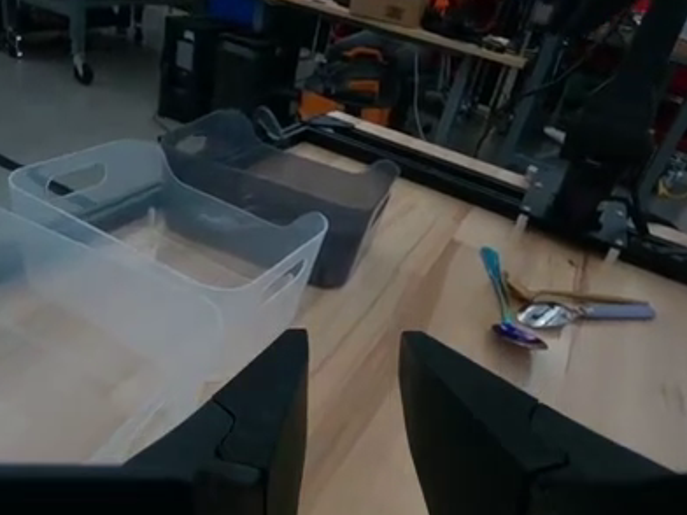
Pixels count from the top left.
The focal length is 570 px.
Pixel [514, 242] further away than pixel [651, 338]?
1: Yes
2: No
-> 1: Yes
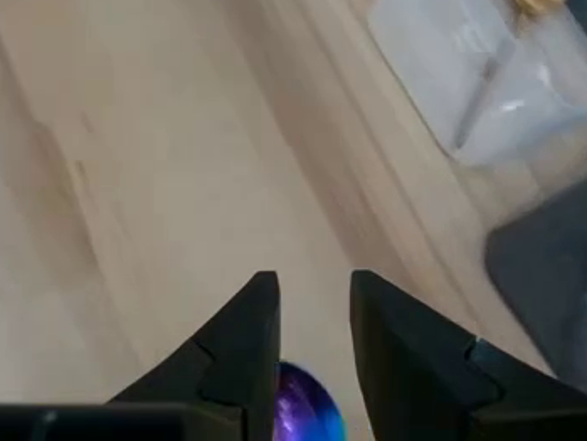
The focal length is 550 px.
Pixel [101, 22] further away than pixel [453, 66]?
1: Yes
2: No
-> 2: No
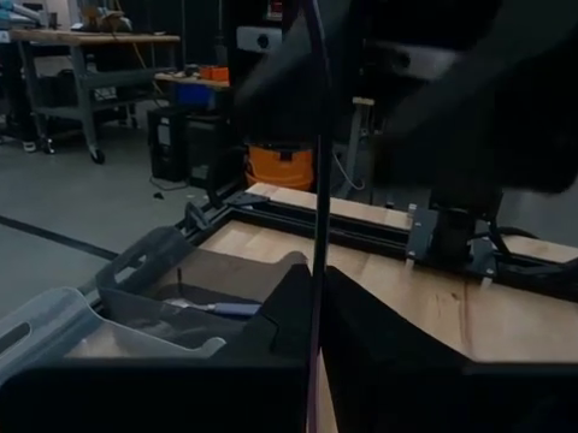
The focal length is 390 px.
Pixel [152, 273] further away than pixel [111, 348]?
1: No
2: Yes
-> 2: Yes
